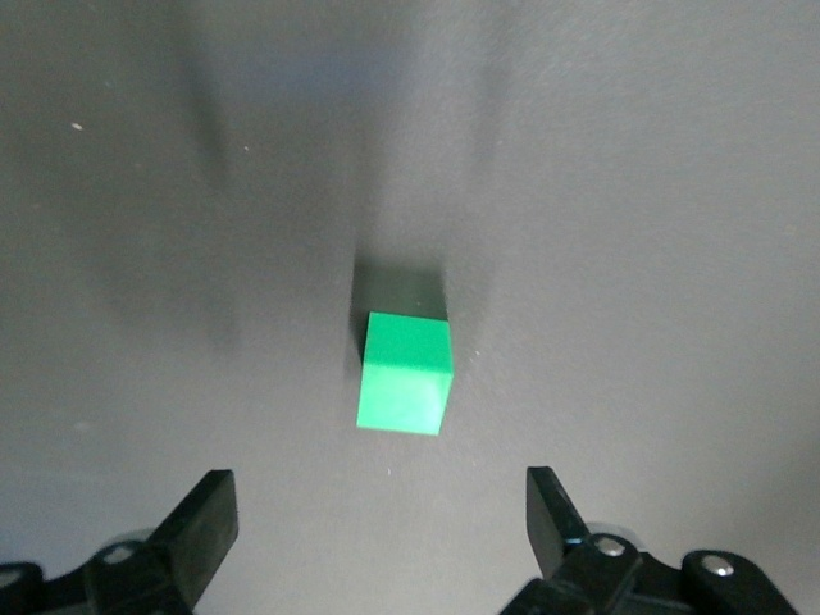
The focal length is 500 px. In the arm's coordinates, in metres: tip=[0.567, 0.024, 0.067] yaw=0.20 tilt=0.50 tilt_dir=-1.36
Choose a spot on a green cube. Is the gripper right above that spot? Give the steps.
Green cube: at (408, 352)
Going straight down, the gripper lands at: (386, 415)
Offset right in the picture ≈ 0.009 m
Offset up in the picture ≈ 0.023 m
Picture right, in the arm's axes = (cos(yaw), sin(yaw)) = (cos(0.20), sin(0.20)) = (0.980, 0.199)
Picture up, in the arm's axes = (-sin(yaw), cos(yaw)) = (-0.199, 0.980)
Move = offset right · picture right + offset up · picture up = 0.009 · (0.980, 0.199) + 0.023 · (-0.199, 0.980) = (0.004, 0.024) m
Target = tip + move = (0.567, 0.024) + (0.004, 0.024) = (0.571, 0.048) m
Distance to move = √(0.004² + 0.024²) = 0.024 m
Lined up (within 0.02 m)? 0.024 ≥ 0.02, so no
